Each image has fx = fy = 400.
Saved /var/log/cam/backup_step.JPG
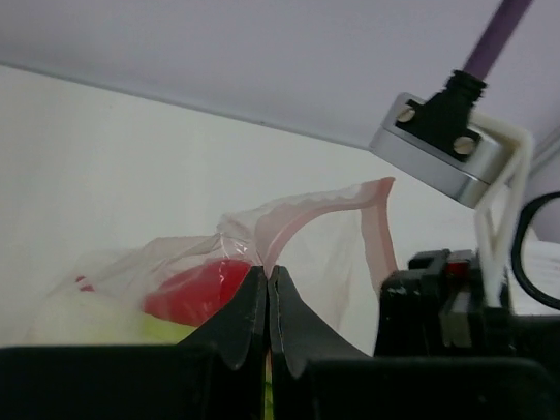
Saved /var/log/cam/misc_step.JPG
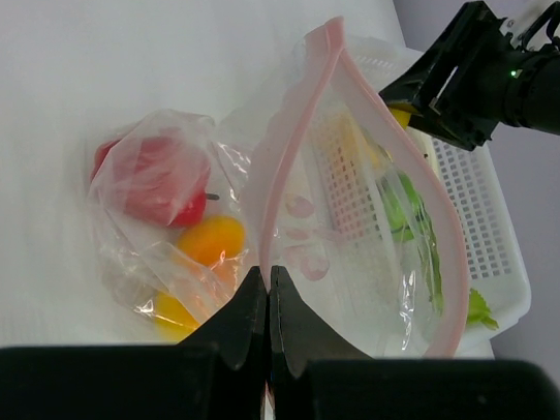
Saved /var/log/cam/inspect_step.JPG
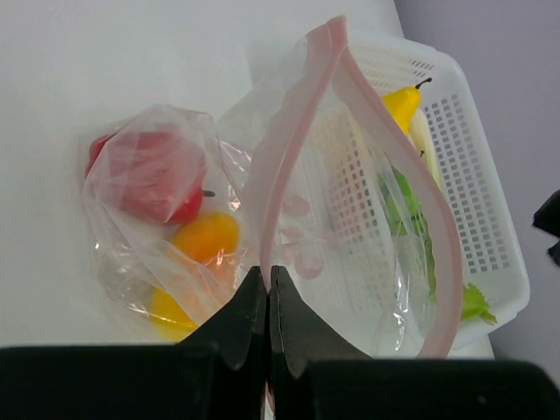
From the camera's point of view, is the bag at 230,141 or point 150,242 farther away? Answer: the bag at 230,141
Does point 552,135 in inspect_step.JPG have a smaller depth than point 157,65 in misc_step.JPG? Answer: no
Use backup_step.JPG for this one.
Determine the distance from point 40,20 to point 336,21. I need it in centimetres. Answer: roughly 39.9 centimetres
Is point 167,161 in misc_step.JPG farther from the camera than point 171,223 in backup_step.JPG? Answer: no
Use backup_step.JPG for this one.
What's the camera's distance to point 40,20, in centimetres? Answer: roughly 52.9 centimetres
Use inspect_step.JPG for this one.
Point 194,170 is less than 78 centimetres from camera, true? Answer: yes
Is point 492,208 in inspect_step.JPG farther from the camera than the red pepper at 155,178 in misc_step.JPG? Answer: yes
